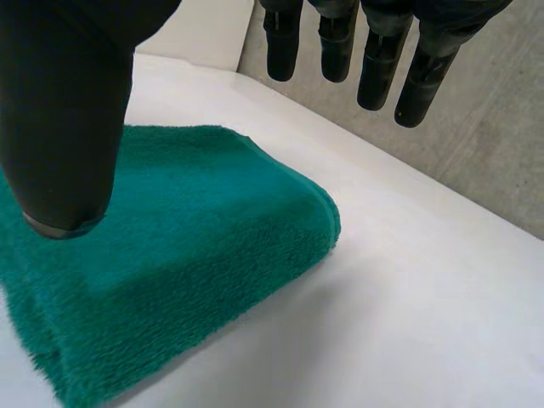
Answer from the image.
(1) Estimate how far from the lens the spot at [327, 330] is. Give it in cm.
Solution: 21.3 centimeters
(2) the spot at [110, 346] further from lens than the spot at [311, 396]
(yes/no)
Solution: no
(3) What is the direct line distance between the spot at [311, 396] and the spot at [150, 42] in cm?
Solution: 71.5 centimeters
(4) Range to the spot at [371, 380] in cm?
Solution: 19.1 centimeters
(5) Looking at this photo, is the spot at [150, 42] or the spot at [433, 381] farther from where the picture was taken?
Solution: the spot at [150, 42]
(6) What's the range from the camera to the spot at [21, 272] in cm?
Solution: 16.5 centimeters
